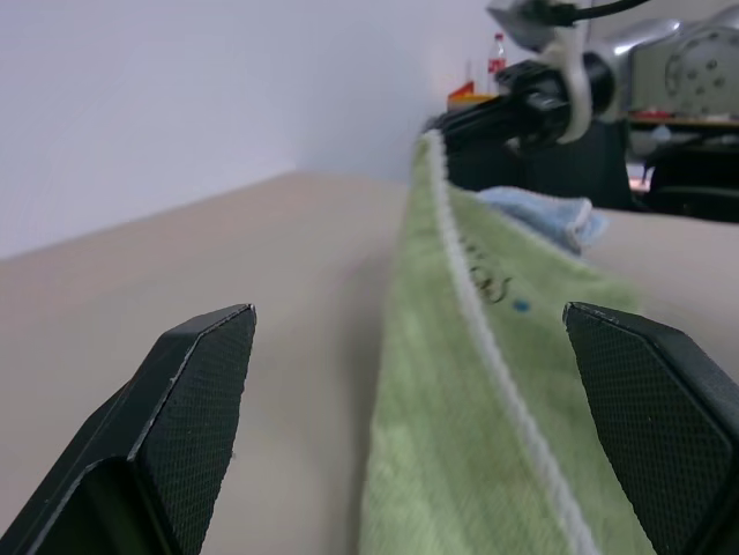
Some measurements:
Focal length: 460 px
Prompt: Is point (507, 112) less than 0.8m away from where the picture was taken?
Response: Yes.

Prompt: Verify: point (721, 111) has smaller depth from the camera than point (627, 457).
Response: No.

Prompt: Which object has the greater depth, point (605, 444) or point (715, 436)?
Response: Point (605, 444).

Prompt: Estimate the distance between the camera and point (439, 519).
Response: ~0.189m.

